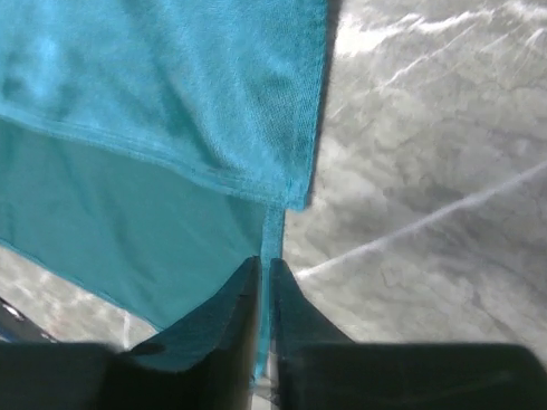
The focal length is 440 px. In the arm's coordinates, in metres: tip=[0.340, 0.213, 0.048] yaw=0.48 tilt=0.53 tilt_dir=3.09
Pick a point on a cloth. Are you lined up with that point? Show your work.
Cloth: pixel (116, 103)
Spot straight below the gripper: (307, 216)
Gap right in the image: about -0.089 m
Gap up in the image: about 0.032 m
Image right, in the arm's axes = (cos(yaw), sin(yaw)) = (cos(0.48), sin(0.48)) = (0.887, 0.462)
Image up, in the arm's axes = (-sin(yaw), cos(yaw)) = (-0.462, 0.887)
Move = gap right * image right + gap up * image up = -0.089 * (0.887, 0.462) + 0.032 * (-0.462, 0.887) = (-0.094, -0.013) m
Goal = tip + move = (0.340, 0.213) + (-0.094, -0.013) = (0.246, 0.200) m
Length of the move = sqrt((-0.094)^2 + (-0.013)^2) = 0.095 m
Lined up (within 0.02 m)? 0.095 >= 0.02, so no
